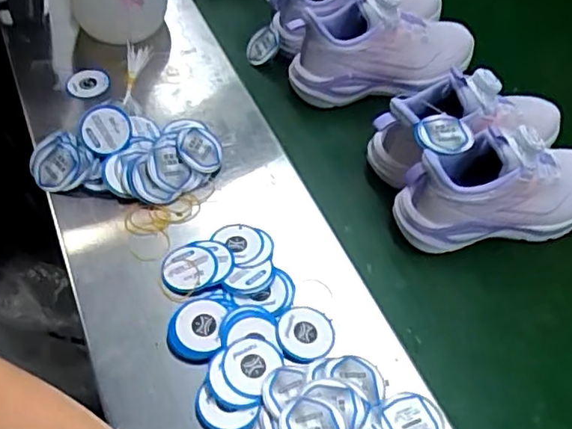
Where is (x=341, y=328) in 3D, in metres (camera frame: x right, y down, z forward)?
(0.046, 0.094, 0.493)

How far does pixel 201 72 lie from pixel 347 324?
0.337 meters

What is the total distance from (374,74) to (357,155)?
0.323 feet

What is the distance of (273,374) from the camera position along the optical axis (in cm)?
45.2

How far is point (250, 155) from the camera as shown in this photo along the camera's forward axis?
597 millimetres

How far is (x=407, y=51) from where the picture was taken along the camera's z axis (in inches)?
26.03

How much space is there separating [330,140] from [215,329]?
10.83 inches

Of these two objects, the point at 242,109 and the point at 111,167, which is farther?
the point at 242,109

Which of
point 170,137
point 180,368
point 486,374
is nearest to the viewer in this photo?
point 180,368

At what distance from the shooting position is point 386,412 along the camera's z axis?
447 millimetres

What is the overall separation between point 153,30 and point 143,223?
0.244m

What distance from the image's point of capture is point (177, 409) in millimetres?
432

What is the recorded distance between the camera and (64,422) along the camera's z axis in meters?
0.352

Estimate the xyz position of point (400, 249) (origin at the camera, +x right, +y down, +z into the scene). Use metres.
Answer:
(0.109, 0.034, 0.582)

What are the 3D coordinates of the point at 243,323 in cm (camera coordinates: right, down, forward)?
(-3.4, 8.7, 47.5)

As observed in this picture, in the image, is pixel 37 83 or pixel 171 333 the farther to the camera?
pixel 37 83

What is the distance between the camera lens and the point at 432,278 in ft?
1.855

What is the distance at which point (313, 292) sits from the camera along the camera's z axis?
20.13 inches

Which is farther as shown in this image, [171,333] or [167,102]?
[167,102]

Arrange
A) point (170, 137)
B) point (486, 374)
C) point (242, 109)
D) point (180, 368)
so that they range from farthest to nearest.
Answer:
point (242, 109)
point (170, 137)
point (486, 374)
point (180, 368)

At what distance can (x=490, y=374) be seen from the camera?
50.8cm

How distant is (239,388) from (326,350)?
0.254 feet

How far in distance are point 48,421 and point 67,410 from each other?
0.015 meters
